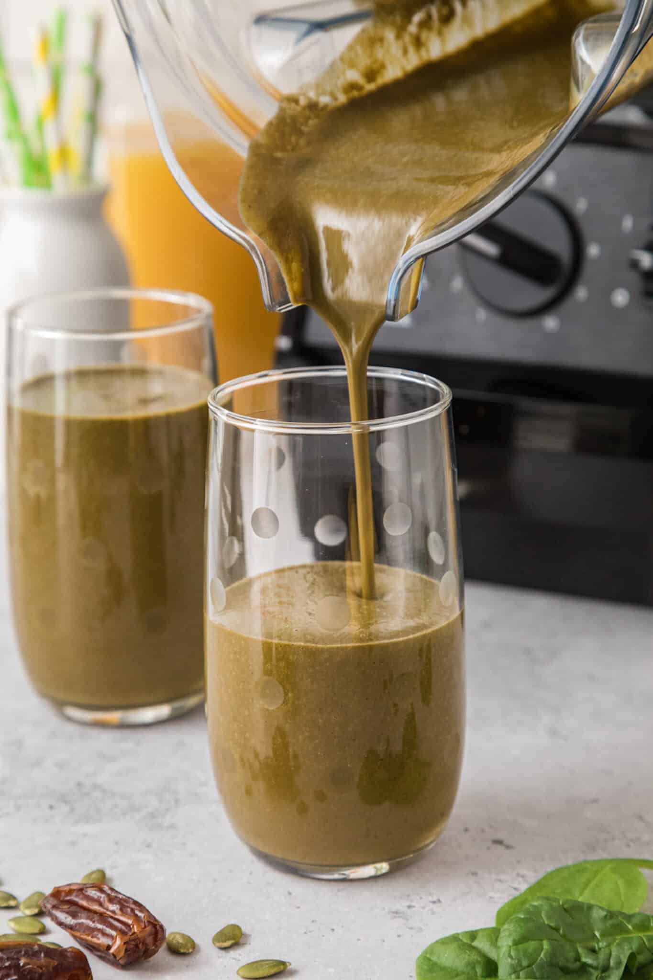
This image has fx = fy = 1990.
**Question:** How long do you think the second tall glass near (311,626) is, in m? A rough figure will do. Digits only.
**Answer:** 0.15

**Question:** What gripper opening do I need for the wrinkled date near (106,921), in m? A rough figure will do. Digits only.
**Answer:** 0.02

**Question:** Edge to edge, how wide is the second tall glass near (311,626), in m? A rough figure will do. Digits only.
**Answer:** 0.07

